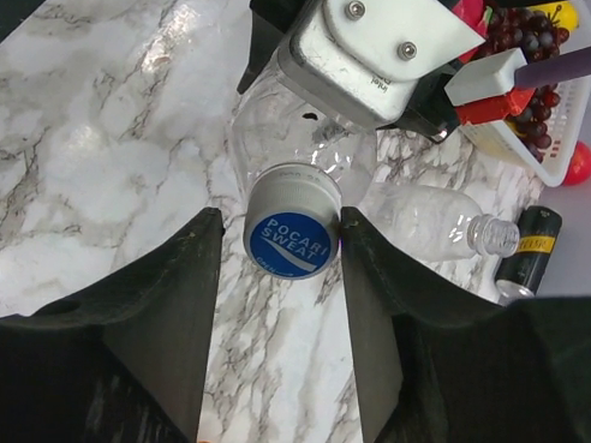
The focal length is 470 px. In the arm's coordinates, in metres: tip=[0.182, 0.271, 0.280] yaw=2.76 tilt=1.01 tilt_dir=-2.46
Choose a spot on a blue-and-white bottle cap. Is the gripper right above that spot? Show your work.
Blue-and-white bottle cap: at (293, 208)
Going straight down, the gripper lands at: (279, 219)
Error right in the picture ≈ -0.006 m, ignoring height (the point only appears right of the landing spot because of the viewpoint)
Error up in the picture ≈ 0.006 m
Picture right, in the arm's axes = (cos(yaw), sin(yaw)) = (cos(2.76), sin(2.76)) = (-0.928, 0.372)
Picture up, in the arm's axes = (-sin(yaw), cos(yaw)) = (-0.372, -0.928)
Move = error right · picture right + error up · picture up = -0.006 · (-0.928, 0.372) + 0.006 · (-0.372, -0.928) = (0.003, -0.008) m
Target = tip + move = (0.182, 0.271) + (0.003, -0.008) = (0.185, 0.263) m
Distance to move = √(0.003² + (-0.008)²) = 0.009 m
Lined up (within 0.02 m)? 0.009 < 0.02, so yes
